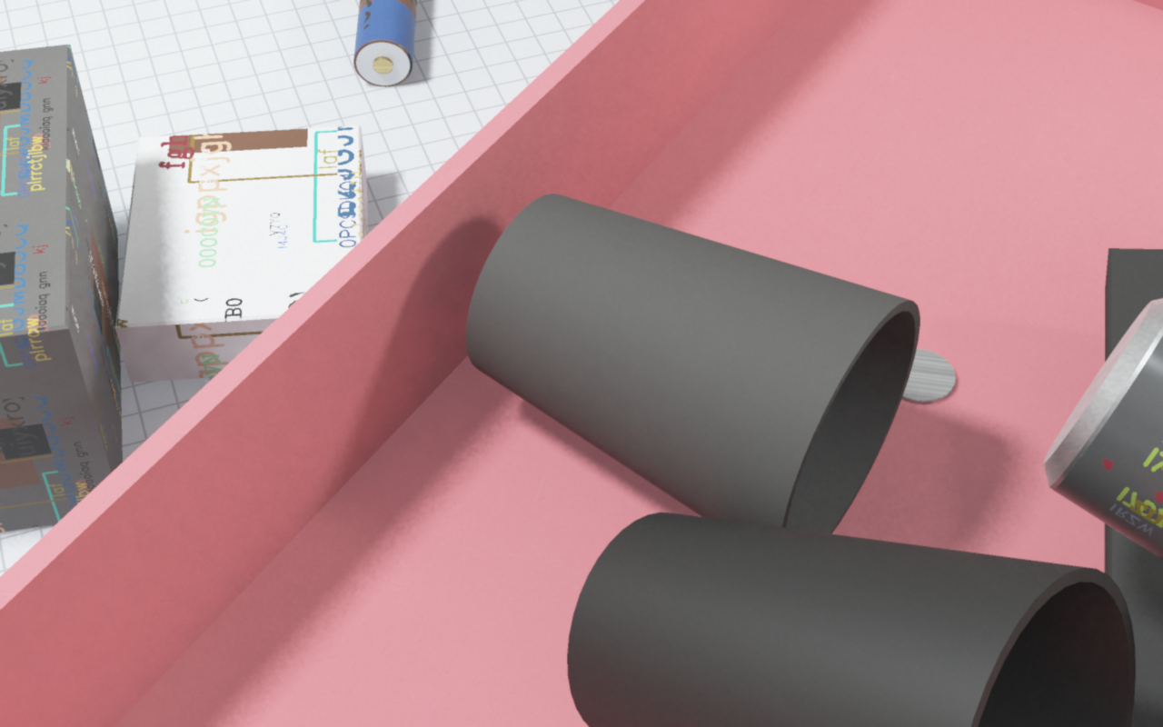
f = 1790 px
Along the camera's viewing axis, the spot at (767,328) is 0.452 meters out.
When the cup located at (695,360) and the spot at (1038,170) are compared by distance to the camera, the closer is the cup located at (695,360).
Looking through the camera, the box located at (231,240) is about 0.550 meters away.
Comparing how far the spot at (770,687) and the coin located at (929,379) are from the camera, the farther is the coin located at (929,379).
In the comparison between the spot at (632,542) and the spot at (203,375), the closer to the camera is the spot at (632,542).
The segment joining the cup located at (695,360) and the spot at (770,687) has a length of 0.102 meters.
